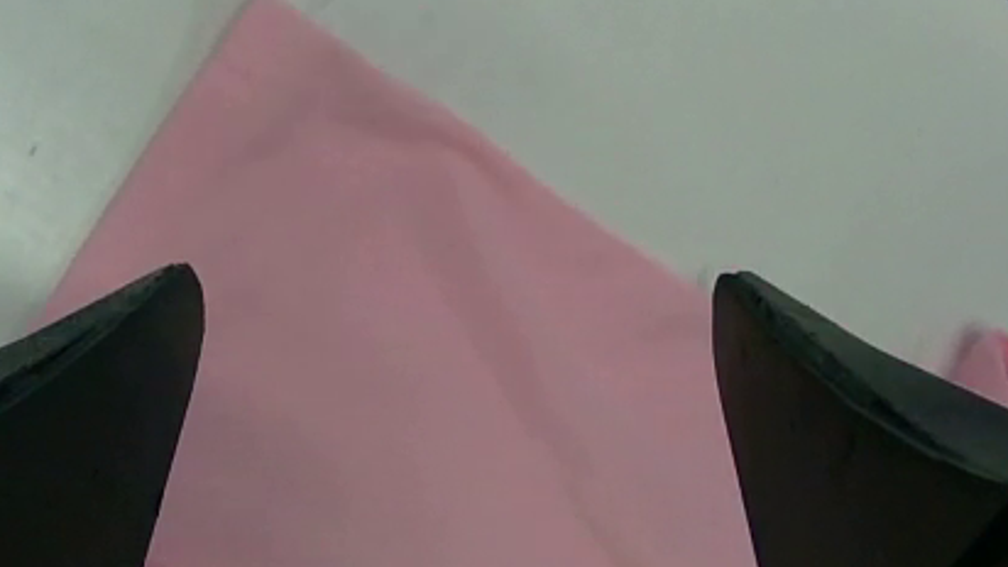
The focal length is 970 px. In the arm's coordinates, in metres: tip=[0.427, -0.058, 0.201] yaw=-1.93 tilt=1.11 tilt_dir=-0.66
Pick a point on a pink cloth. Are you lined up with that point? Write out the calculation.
Pink cloth: pixel (456, 531)
Where the gripper would land if lowered straight down: (188, 298)
Gap right in the picture: about 0.098 m
Gap up in the picture: about -0.082 m
Picture right, in the arm's axes = (cos(yaw), sin(yaw)) = (cos(-1.93), sin(-1.93)) = (-0.352, -0.936)
Picture up, in the arm's axes = (-sin(yaw), cos(yaw)) = (0.936, -0.352)
Move = gap right * picture right + gap up * picture up = 0.098 * (-0.352, -0.936) + (-0.082) * (0.936, -0.352) = (-0.111, -0.063) m
Goal = tip + move = (0.427, -0.058) + (-0.111, -0.063) = (0.316, -0.121) m
Length of the move = sqrt((-0.111)^2 + (-0.063)^2) = 0.128 m
Lined up (within 0.02 m)? 0.128 >= 0.02, so no
